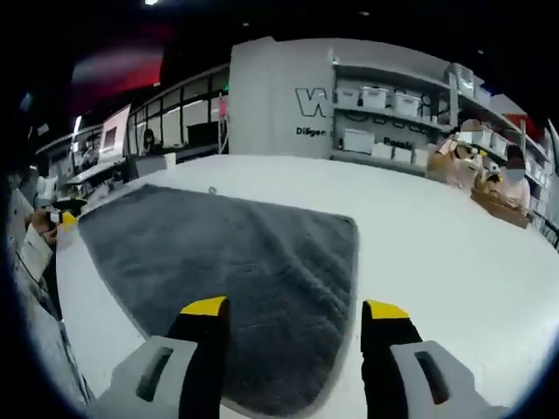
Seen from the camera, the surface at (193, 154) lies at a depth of 232.6 cm.
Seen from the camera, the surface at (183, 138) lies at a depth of 377.6 cm.
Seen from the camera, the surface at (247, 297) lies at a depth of 17.2 cm.
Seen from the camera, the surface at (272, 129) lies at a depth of 264.7 cm.
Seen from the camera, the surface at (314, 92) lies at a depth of 225.1 cm.
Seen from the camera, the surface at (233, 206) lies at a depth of 37.6 cm.
